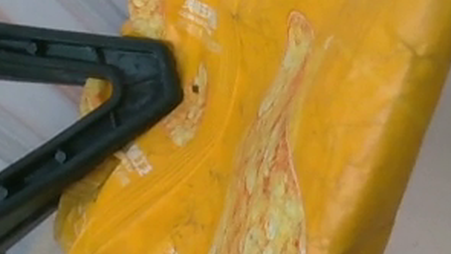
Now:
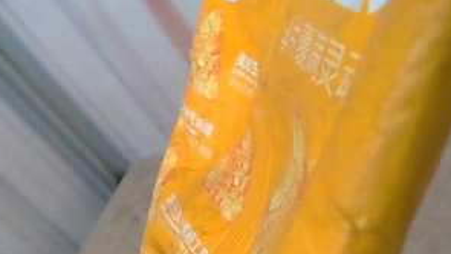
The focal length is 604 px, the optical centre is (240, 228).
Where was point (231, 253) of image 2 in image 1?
moved
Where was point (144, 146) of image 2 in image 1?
out of view
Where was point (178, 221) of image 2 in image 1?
moved
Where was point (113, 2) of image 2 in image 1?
out of view
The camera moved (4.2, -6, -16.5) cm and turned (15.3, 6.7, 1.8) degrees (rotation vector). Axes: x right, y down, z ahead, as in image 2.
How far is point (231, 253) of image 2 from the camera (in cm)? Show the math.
In image 1: it moved, so can't triangulate
Estimated depth ≈ 11.3 cm
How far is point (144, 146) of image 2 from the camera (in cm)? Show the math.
In image 1: out of view, so can't triangulate
Estimated depth ≈ 95.6 cm
